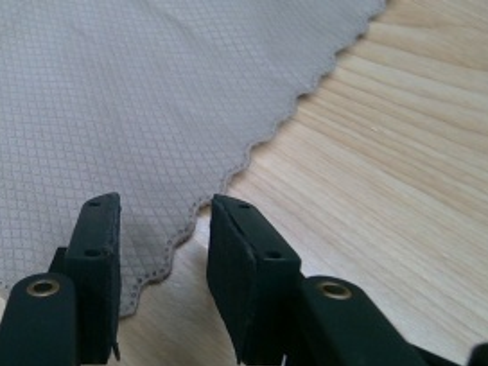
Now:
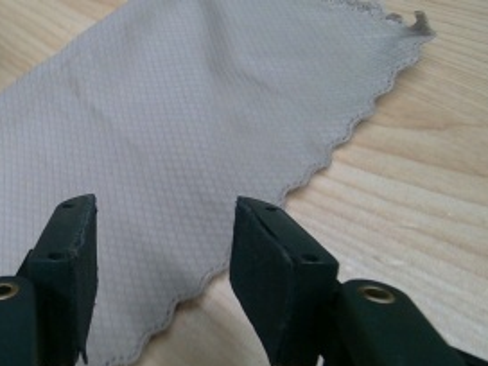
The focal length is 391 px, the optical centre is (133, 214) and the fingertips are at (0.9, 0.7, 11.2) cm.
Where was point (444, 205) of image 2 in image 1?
[431, 88]
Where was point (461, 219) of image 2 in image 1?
[449, 99]
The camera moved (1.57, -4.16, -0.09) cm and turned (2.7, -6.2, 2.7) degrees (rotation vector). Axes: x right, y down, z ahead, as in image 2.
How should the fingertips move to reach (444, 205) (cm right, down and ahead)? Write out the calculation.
Same point in image 1: (431, 88)
Lens distortion: small
Corrected for the turn = (431, 88) rotated by (-2.7, 6.2, -2.7) degrees = (492, 81)
Parallax in y = 81 - 205 = -124 px
Pixels from centre = 81 - 214 = -133 px
Depth = (focal length * move down - pixels from centre * move ahead) / parallax = (391 * (-4.16) - (-133) * (-0.09)) / (-124) = (-1626.56 - 11.97) / (-124) = -1638.53 / (-124) = 13.2 cm
Right of the camera = (x - centre x) * depth / focal length = (444 - 133) * 13.2 / 391 = 10.5 cm
Down from the camera = (y - centre y) * depth / focal length = (205 - 214) * 13.2 / 391 = -0.3 cm
Offset = (right, down, depth) - fingertips = (10.5, -0.3, 13.2) - (0.9, 0.7, 11.2) = (9.6, -1.0, 2.0) cm
Would the fingertips close on that exact spot? no
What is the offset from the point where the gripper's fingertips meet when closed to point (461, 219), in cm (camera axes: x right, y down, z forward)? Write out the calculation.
Same point in image 1: (449, 99)
Lens distortion: small
Corrected for the turn = (449, 99) rotated by (-2.7, 6.2, -2.7) degrees = (514, 91)
Parallax in y = 91 - 219 = -128 px
Pixels from centre = 91 - 214 = -123 px
Depth = (focal length * move down - pixels from centre * move ahead) / parallax = (391 * (-4.16) - (-123) * (-0.09)) / (-128) = (-1626.56 - 11.07) / (-128) = -1637.63 / (-128) = 12.8 cm
Right of the camera ~ 10.9 cm
Down from the camera ~ 0.2 cm
Offset = (right, down, depth) - fingertips = (10.9, 0.2, 12.8) - (0.9, 0.7, 11.2) = (10.0, -0.5, 1.6) cm
Would the fingertips close on that exact spot? no
